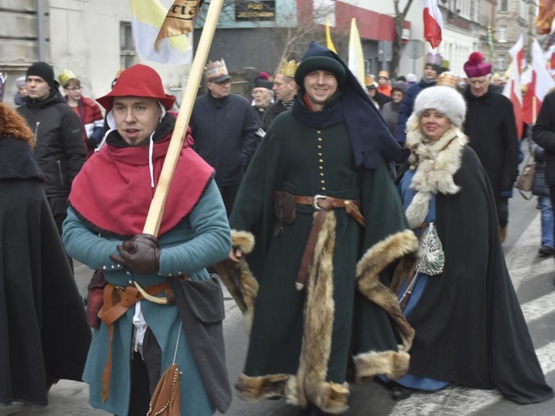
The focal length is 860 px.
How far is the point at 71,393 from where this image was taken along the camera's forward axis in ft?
17.2

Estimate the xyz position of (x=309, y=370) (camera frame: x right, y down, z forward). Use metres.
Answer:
(0.17, 0.86, 4.54)

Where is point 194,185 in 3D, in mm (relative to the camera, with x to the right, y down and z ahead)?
(-334, -92, 3466)

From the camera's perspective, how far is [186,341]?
11.4 ft

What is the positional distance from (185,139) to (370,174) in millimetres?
1334

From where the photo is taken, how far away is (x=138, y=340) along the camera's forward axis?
139 inches

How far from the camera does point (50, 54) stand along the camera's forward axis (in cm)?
1457

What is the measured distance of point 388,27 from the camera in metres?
38.1

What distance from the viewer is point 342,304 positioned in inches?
179

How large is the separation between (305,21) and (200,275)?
21965mm

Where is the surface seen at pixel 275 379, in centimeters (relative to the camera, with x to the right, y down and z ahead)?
(-1, 92, 463)

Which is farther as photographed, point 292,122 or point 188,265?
point 292,122

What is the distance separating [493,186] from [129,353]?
19.7ft

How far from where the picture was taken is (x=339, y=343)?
453 centimetres

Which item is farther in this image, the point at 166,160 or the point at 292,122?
the point at 292,122

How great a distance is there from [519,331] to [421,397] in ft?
2.36

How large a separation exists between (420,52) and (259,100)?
11804mm

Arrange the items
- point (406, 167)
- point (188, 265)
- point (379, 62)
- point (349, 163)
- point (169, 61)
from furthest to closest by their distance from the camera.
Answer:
point (379, 62), point (406, 167), point (349, 163), point (169, 61), point (188, 265)

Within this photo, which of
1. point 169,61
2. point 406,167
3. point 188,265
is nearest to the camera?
point 188,265

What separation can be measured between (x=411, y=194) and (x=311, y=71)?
120 cm

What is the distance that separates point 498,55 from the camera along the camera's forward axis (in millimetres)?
79326

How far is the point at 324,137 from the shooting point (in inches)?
182

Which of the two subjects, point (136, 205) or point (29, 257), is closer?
point (136, 205)
